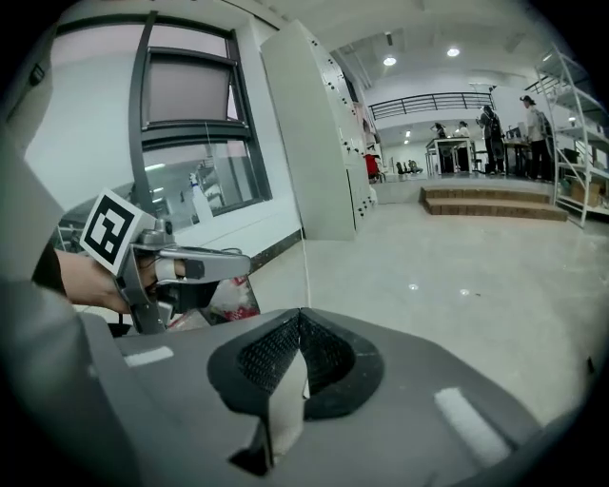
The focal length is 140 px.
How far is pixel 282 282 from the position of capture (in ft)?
2.281

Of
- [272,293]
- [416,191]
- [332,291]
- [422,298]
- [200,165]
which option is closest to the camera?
[422,298]

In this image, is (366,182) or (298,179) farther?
(366,182)

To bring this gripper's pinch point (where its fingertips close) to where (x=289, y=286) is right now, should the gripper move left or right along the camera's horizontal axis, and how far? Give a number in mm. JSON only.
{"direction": "left", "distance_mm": 51}

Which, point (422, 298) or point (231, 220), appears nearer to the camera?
point (422, 298)

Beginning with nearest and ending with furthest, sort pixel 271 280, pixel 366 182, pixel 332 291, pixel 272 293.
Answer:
pixel 332 291 → pixel 272 293 → pixel 271 280 → pixel 366 182

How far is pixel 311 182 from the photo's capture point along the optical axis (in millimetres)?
956

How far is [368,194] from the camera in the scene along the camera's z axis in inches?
53.24

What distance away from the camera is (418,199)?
1.509 metres

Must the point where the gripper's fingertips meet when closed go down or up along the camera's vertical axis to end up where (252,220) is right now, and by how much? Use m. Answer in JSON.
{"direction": "up", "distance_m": 0.171}

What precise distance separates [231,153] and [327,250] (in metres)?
1.150

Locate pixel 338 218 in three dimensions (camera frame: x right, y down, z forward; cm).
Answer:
(24.8, -14.8, 96.8)

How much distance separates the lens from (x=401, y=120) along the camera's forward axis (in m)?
4.328

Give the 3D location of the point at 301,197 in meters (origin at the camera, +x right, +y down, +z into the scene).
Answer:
(-0.008, -0.318, 1.052)

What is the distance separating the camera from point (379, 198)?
181.8 cm

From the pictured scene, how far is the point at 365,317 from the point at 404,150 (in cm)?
806.5

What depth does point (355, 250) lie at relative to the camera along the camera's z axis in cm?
82.6

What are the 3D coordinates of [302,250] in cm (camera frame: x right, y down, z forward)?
(-0.1, 7.7, 100.6)

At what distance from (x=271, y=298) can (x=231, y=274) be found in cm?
49.5

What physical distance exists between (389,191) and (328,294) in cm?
179.2

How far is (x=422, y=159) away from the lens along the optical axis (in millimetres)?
4901

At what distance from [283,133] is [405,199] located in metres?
1.672

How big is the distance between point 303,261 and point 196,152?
1.127 meters

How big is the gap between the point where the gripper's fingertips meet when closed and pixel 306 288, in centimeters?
53.0

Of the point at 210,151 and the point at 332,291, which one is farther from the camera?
the point at 210,151

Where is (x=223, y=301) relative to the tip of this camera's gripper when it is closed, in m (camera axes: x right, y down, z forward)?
(-0.251, 0.148, 0.309)

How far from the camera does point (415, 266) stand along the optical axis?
0.542m
